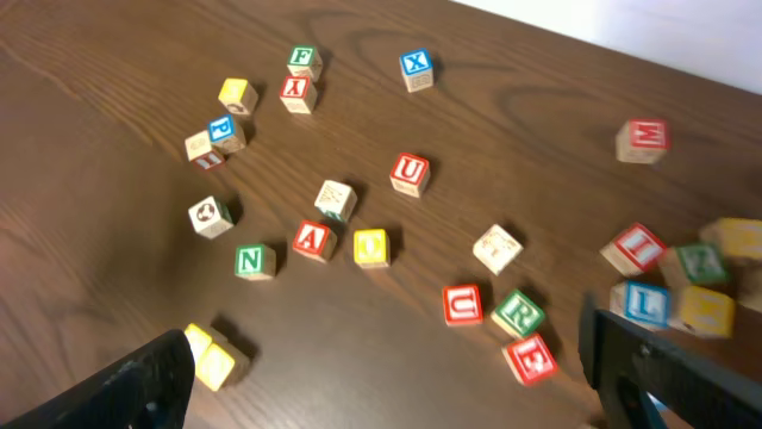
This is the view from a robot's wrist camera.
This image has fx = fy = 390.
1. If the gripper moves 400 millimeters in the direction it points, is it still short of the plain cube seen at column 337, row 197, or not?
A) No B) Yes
A
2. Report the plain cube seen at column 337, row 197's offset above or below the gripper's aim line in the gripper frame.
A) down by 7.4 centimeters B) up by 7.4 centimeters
A
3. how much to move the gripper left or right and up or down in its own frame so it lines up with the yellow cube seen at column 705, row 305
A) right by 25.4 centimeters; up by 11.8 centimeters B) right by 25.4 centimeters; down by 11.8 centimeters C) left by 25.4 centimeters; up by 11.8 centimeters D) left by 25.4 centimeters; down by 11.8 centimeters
B
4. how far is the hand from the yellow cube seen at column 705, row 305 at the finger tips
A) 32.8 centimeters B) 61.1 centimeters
A
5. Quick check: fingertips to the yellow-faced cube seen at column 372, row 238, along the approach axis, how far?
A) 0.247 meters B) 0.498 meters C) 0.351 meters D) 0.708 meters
A
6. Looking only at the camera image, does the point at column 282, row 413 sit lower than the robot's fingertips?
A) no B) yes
B
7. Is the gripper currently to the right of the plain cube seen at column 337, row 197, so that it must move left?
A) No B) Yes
B
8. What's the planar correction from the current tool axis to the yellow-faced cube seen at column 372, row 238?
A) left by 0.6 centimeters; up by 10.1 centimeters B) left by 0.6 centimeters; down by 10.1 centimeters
B
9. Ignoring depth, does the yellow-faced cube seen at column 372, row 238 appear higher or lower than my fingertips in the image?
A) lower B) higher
B
